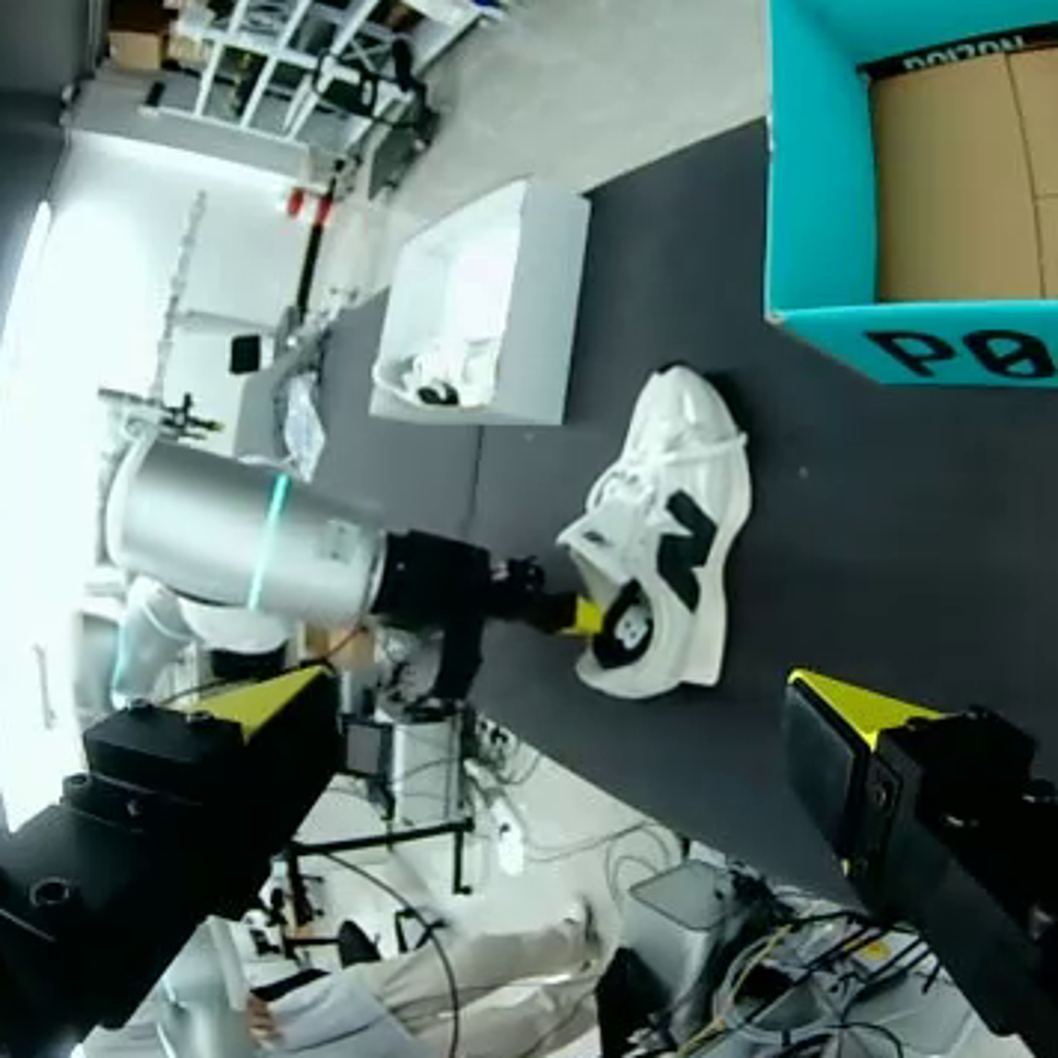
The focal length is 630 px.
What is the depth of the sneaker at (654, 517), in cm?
53.6
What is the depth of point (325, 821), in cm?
314.5
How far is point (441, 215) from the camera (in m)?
3.120
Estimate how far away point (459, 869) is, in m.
2.098
